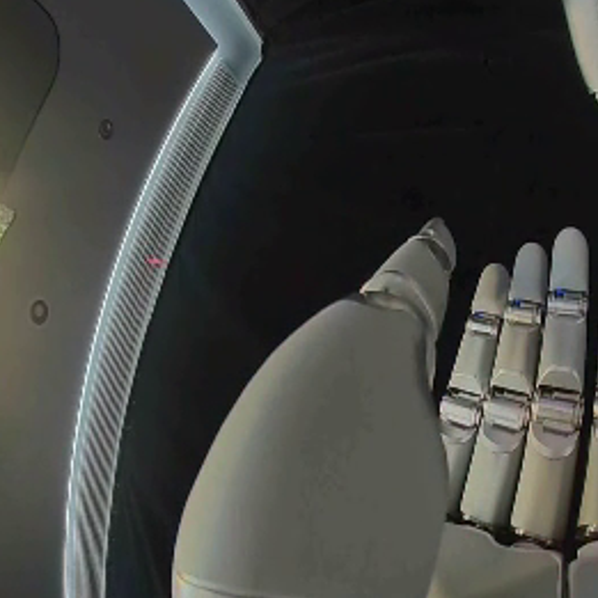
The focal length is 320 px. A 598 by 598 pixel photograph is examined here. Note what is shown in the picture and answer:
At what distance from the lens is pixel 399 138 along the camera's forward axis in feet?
2.826

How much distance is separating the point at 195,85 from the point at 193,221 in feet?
2.032

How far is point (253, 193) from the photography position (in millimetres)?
1219

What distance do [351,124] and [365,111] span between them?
0.060 m

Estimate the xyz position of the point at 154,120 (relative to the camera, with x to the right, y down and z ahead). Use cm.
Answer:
(-76.2, -71.1, 148.3)

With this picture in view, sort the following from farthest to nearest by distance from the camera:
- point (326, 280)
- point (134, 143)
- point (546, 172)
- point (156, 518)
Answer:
point (134, 143)
point (156, 518)
point (326, 280)
point (546, 172)

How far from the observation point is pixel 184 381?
1151mm

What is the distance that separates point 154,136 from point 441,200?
4.617 ft

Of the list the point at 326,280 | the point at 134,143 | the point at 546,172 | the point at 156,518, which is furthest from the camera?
the point at 134,143

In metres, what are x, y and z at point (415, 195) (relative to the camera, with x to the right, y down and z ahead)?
(0.292, -0.221, 0.765)

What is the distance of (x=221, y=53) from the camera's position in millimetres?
1624

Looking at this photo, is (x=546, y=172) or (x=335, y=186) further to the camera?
(x=335, y=186)

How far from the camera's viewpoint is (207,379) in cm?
106.6

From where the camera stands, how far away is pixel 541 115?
610 millimetres

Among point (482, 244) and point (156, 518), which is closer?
point (482, 244)

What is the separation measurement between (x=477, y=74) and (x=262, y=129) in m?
0.897

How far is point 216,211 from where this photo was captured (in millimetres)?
1349

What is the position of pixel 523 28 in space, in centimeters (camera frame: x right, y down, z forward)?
(66.9, -76.3, 72.5)

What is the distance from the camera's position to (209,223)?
1.357 meters

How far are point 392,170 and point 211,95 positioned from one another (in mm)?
1205

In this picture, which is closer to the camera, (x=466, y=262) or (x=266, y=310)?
(x=466, y=262)

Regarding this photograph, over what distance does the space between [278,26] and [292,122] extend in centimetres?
88.2

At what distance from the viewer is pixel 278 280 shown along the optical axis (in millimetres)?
978
